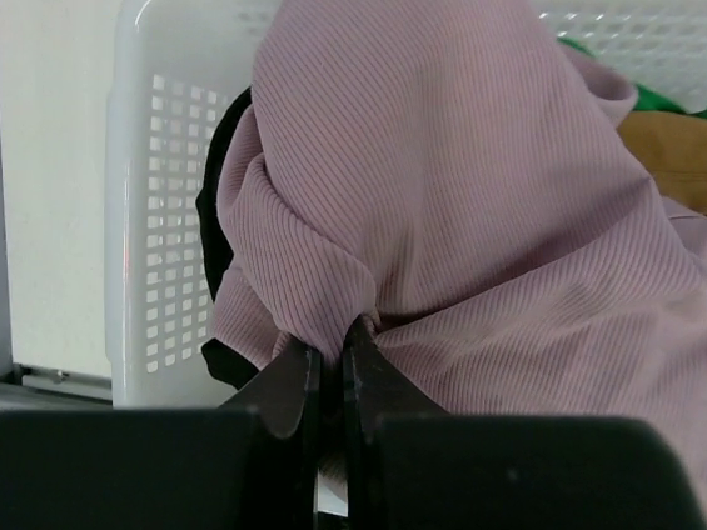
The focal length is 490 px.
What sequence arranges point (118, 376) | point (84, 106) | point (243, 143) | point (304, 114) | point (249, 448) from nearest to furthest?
1. point (249, 448)
2. point (304, 114)
3. point (243, 143)
4. point (118, 376)
5. point (84, 106)

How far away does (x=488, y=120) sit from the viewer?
0.13 m

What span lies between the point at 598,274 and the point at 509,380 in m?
0.04

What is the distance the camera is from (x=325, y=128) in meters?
0.12

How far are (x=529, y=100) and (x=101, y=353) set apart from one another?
14.76 inches

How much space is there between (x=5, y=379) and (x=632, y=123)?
526mm

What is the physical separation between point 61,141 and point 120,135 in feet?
0.49

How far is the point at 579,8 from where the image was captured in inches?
8.07

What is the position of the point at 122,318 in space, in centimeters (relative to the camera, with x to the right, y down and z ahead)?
(-13.2, 3.0, 27.4)

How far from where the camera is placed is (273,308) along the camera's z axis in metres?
0.12

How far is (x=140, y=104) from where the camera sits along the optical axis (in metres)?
0.26

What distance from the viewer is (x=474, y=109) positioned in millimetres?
131

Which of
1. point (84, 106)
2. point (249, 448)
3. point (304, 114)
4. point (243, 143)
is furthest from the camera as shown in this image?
point (84, 106)

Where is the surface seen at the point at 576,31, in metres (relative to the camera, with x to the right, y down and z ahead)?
(0.099, -0.104, 0.217)

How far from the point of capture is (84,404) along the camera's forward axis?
404 millimetres

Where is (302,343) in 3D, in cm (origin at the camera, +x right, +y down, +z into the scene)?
(-1.2, 1.8, 11.5)

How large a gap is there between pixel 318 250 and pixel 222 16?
17.2 centimetres

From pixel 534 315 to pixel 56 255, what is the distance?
0.38 metres

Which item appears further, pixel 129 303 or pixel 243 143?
pixel 129 303

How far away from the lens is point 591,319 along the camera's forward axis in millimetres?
142

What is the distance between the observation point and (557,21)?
0.21 metres

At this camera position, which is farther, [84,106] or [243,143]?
[84,106]

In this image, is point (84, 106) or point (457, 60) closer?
point (457, 60)
